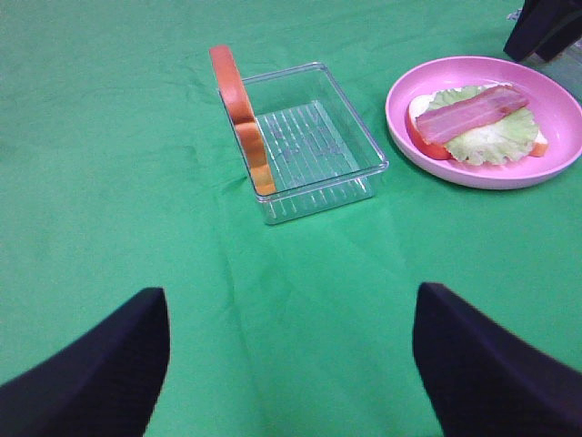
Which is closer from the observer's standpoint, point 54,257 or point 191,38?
point 54,257

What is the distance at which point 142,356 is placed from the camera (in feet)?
0.329

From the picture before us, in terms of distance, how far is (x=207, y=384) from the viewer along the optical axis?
350 millimetres

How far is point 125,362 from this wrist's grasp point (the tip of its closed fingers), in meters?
0.044

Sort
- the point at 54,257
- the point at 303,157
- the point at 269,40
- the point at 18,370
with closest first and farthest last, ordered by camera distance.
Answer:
the point at 18,370 → the point at 54,257 → the point at 303,157 → the point at 269,40

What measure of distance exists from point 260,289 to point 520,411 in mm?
339

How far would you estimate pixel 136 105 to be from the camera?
58.5 cm

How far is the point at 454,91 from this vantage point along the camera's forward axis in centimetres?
52.0

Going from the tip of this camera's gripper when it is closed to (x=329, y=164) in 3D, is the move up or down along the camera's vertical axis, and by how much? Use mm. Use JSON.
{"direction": "up", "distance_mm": 70}

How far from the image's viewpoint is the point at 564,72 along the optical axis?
58.1 centimetres

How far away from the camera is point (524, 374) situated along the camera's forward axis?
7.6 cm

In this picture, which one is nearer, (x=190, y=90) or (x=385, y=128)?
(x=385, y=128)

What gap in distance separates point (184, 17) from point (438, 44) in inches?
15.73

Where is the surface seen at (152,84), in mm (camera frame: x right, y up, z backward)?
(-186, 156, -614)

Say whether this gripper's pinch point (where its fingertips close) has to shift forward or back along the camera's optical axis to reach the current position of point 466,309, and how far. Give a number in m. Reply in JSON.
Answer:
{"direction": "back", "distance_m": 0.020}

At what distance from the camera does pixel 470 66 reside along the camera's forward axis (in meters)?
0.563

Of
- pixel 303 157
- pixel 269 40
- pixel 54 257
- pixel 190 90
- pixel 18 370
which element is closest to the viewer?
pixel 18 370

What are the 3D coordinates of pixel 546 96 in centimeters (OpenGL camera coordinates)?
(29.9, 11.9, -52.5)

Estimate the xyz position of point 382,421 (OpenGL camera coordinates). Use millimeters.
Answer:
(67, -161, -327)

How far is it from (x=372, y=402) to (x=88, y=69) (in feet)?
1.880

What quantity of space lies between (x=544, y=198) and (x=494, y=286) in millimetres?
124

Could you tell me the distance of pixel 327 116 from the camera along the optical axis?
547 mm

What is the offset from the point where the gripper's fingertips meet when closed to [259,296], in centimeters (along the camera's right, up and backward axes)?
(-2.6, -5.5, -27.6)

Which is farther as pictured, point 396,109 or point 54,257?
point 396,109

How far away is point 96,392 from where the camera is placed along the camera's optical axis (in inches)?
3.10

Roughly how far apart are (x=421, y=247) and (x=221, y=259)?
18.9 cm

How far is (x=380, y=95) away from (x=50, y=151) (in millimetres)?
408
